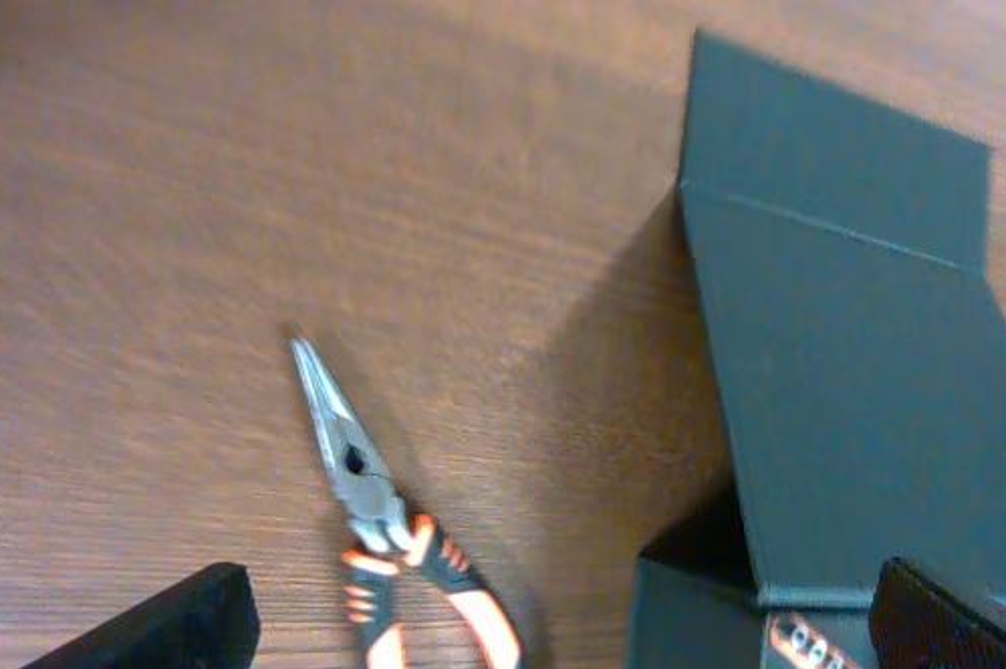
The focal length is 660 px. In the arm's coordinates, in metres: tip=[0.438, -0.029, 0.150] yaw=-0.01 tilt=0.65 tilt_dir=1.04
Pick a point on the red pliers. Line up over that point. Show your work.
Red pliers: at (398, 545)
Where the gripper would land: (409, 489)
Offset right in the picture ≈ -0.006 m
Offset up in the picture ≈ -0.018 m
Picture right, in the arm's axes = (cos(yaw), sin(yaw)) = (cos(-0.01), sin(-0.01)) = (1.000, -0.010)
Picture up, in the arm's axes = (-sin(yaw), cos(yaw)) = (0.010, 1.000)
Move = offset right · picture right + offset up · picture up = -0.006 · (1.000, -0.010) + (-0.018) · (0.010, 1.000) = (-0.006, -0.018) m
Goal = tip + move = (0.438, -0.029) + (-0.006, -0.018) = (0.432, -0.047) m
Distance to move = √((-0.006)² + (-0.018)²) = 0.019 m
Lined up before moving (within 0.02 m)? 0.019 < 0.02, so yes
